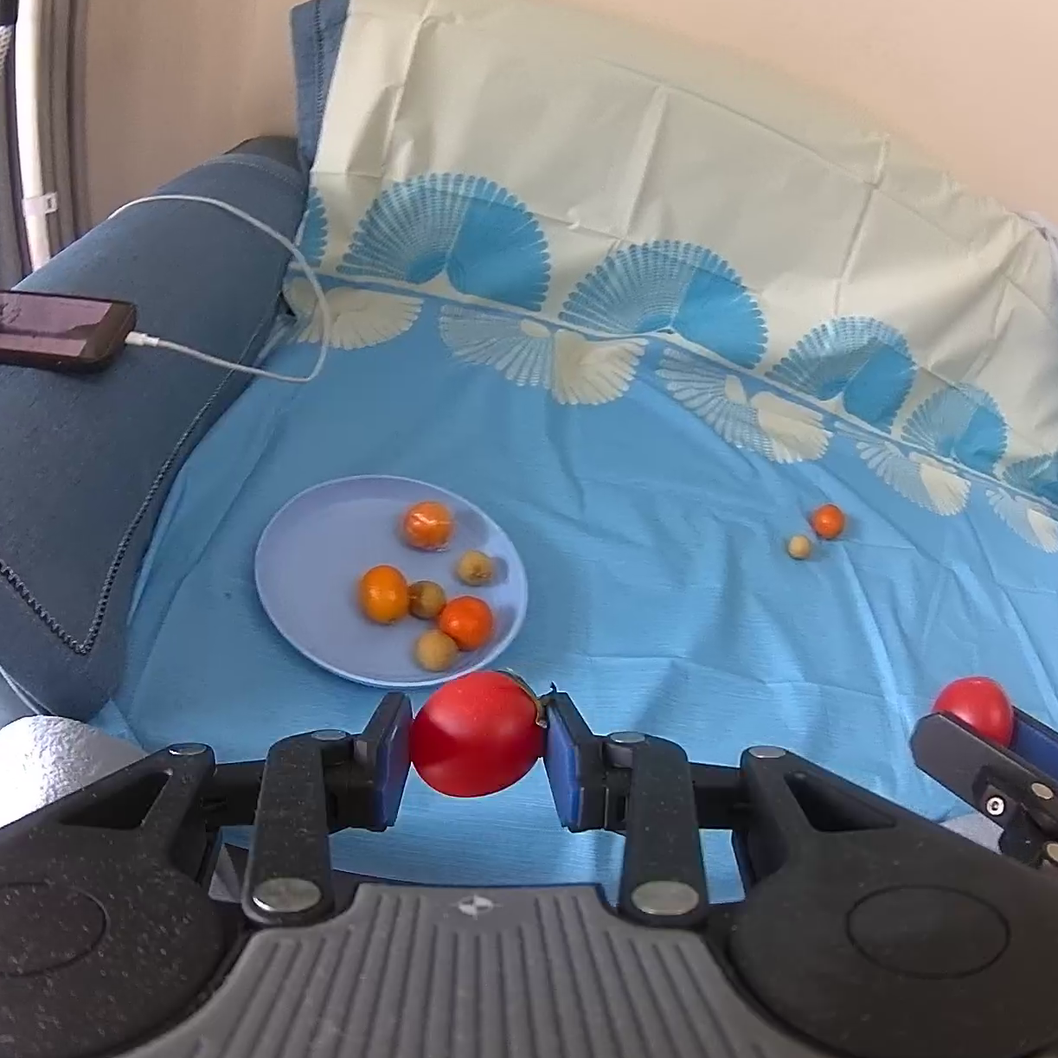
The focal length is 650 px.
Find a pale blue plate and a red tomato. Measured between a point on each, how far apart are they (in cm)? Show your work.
Pale blue plate: at (300, 571), depth ≈ 45.6 cm
Red tomato: at (475, 734), depth ≈ 13.0 cm
Offset in the image plane ≈ 13.2 cm
Depth offset = 45.6 − 13.0 = 32.6 cm
Total distance = √(offset in the image plane² + depth offset²) = √(13.2² + 32.6²) = 35.2 cm
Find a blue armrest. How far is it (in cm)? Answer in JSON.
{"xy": [67, 493], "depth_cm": 32.2}
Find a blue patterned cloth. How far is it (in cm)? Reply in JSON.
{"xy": [672, 510], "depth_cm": 61.4}
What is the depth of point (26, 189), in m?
0.59
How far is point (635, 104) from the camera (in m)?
0.62
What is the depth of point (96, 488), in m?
0.35
